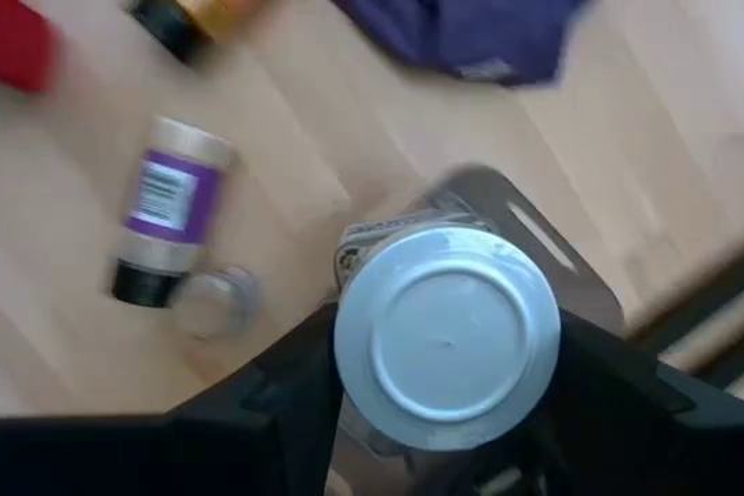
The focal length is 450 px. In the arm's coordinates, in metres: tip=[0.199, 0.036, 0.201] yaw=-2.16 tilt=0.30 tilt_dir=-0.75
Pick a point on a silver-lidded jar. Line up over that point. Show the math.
Silver-lidded jar: pixel (445, 335)
Spot straight below the gripper: (446, 323)
Gap right in the image ≈ -0.003 m
Gap up in the image ≈ 0.005 m (measured parallel to the ground, though from here the point appears below the landing spot)
Image right, in the arm's axes = (cos(yaw), sin(yaw)) = (cos(-2.16), sin(-2.16)) = (-0.556, -0.831)
Image up, in the arm's axes = (-sin(yaw), cos(yaw)) = (0.831, -0.556)
Move = gap right · image right + gap up · image up = -0.003 · (-0.556, -0.831) + 0.005 · (0.831, -0.556) = (0.006, 0.000) m
Goal = tip + move = (0.199, 0.036) + (0.006, 0.000) = (0.205, 0.036) m
Length of the move = √(0.006² + 0.000²) = 0.006 m
Lined up before moving (within 0.02 m)? 0.006 < 0.02, so yes
